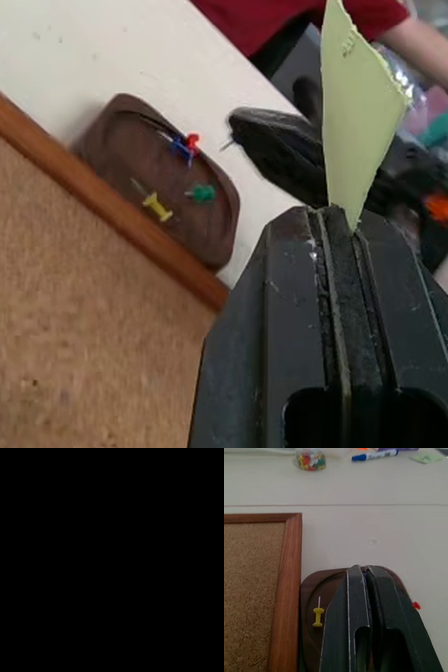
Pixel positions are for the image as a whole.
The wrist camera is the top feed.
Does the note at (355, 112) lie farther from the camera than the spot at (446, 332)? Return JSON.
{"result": true}
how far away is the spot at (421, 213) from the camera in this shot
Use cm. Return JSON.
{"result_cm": 21.8}
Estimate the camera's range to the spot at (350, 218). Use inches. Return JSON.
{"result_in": 3.4}
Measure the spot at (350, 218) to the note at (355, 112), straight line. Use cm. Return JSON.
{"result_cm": 2.0}
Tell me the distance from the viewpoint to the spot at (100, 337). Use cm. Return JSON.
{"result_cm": 19.0}
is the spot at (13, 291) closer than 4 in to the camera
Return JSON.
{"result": false}
